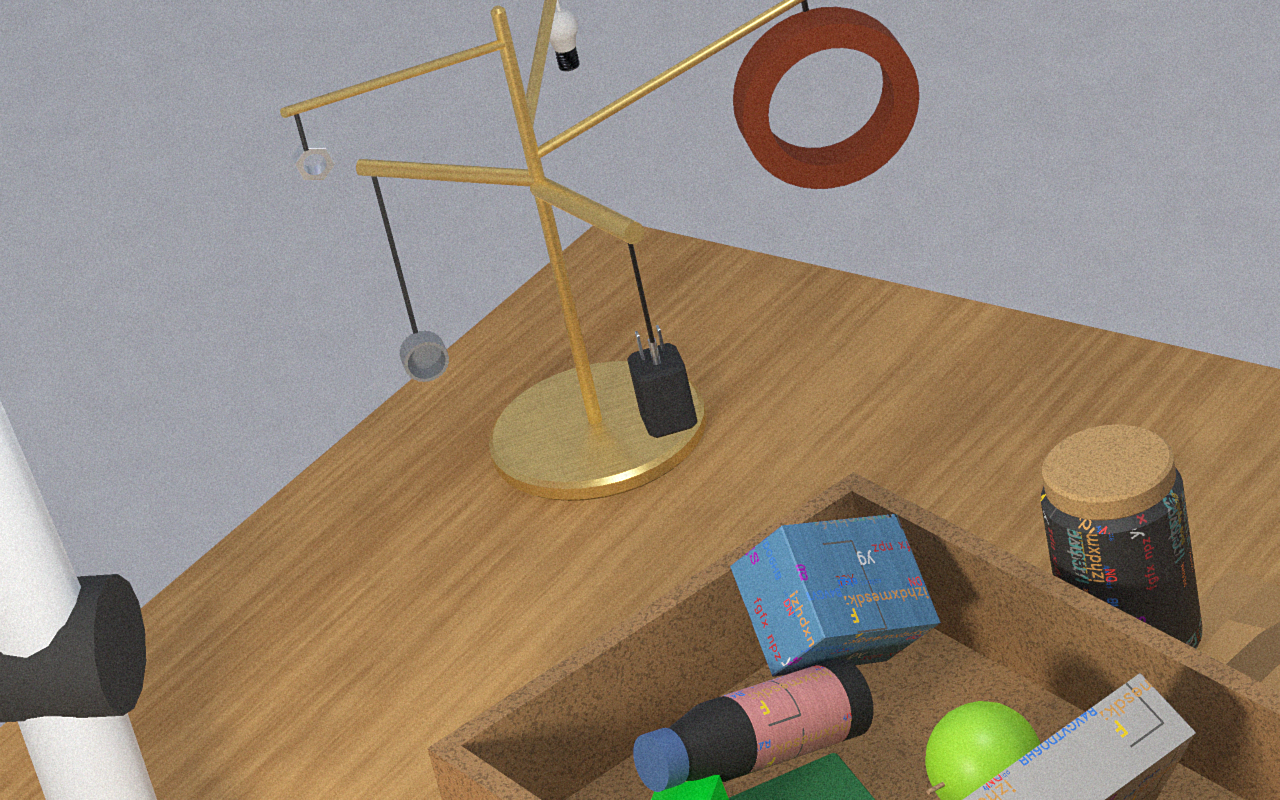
| the charger at column 662, row 388 range from camera | 2.12 m |
| distance camera to the bulb at column 565, row 39 | 2.29 m |
| line length the bulb at column 565, row 39 to the charger at column 662, row 388 | 0.28 m |
| the nut at column 314, row 171 depth value | 2.02 m |
| lens-to-surface at column 652, row 320 distance | 2.36 m |
